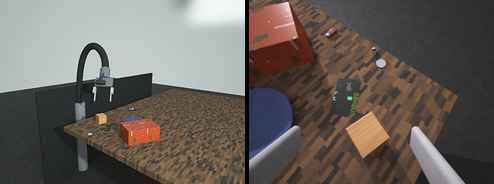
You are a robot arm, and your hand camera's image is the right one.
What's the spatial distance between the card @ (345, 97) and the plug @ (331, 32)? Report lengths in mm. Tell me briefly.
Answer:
A straight line from the card @ (345, 97) to the plug @ (331, 32) would be 193 millimetres long.
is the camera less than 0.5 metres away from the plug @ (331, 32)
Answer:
yes
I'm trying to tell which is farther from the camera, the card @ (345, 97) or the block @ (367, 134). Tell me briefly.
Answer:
Comparing the card @ (345, 97) with the block @ (367, 134), the object at greater depth is the card.
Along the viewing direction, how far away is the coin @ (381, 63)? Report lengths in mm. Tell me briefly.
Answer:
Looking through the camera, the coin @ (381, 63) is about 290 millimetres away.
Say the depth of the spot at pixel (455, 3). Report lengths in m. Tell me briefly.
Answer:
The camera is separated from the spot at pixel (455, 3) by 1.388 metres.
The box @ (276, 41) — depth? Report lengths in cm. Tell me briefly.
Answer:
From the viewpoint of this photo, the box @ (276, 41) is 21.4 centimetres away.
